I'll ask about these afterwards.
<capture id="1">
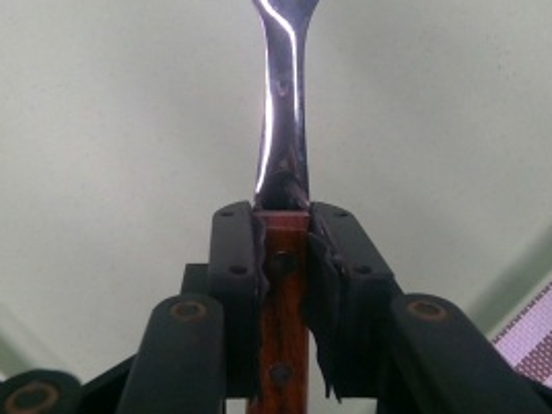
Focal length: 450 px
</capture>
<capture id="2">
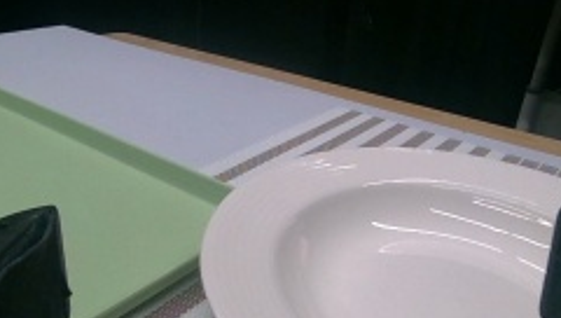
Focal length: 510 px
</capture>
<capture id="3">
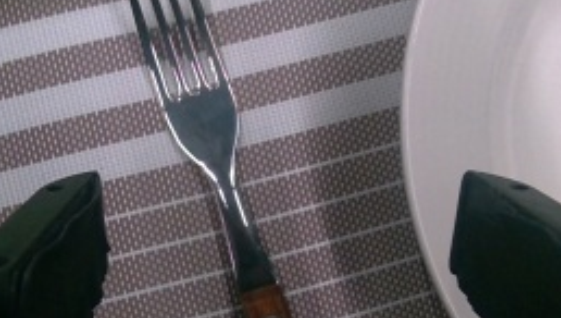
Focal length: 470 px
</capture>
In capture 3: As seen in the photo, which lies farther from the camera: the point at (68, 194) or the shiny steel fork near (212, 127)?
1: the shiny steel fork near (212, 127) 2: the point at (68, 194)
1
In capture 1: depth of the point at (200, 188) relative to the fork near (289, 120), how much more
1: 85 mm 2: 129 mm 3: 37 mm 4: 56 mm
1
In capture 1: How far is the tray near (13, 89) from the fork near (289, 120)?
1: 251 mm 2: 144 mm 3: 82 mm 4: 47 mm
2
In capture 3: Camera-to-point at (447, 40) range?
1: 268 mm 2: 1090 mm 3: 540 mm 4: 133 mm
4
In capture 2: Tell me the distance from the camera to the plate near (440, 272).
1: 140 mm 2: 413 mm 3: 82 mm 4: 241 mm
4
